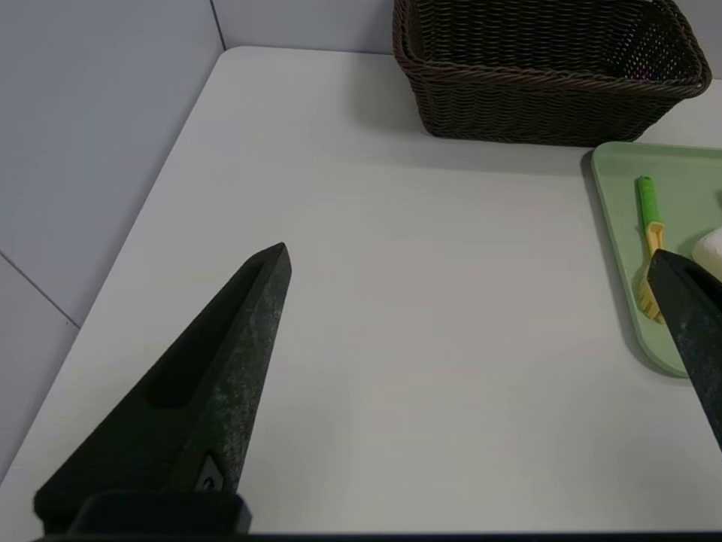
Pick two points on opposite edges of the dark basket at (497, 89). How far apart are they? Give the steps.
Physical span ≈ 27.8 cm
Opposite edges: (405, 73), (710, 73)
Span in the image = 710 − 405 = 305 px
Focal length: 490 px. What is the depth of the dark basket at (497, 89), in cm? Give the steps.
Depth = focal length × physical span / span in the image = 490 × 27.8 / 305 = 44.7 cm
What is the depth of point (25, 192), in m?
0.304
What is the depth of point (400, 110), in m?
0.539
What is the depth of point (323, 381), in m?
0.344
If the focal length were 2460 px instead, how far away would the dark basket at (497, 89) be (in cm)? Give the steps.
Depth = focal length × physical span / span in the image = 2460 × 27.8 / 305 = 224.2 cm
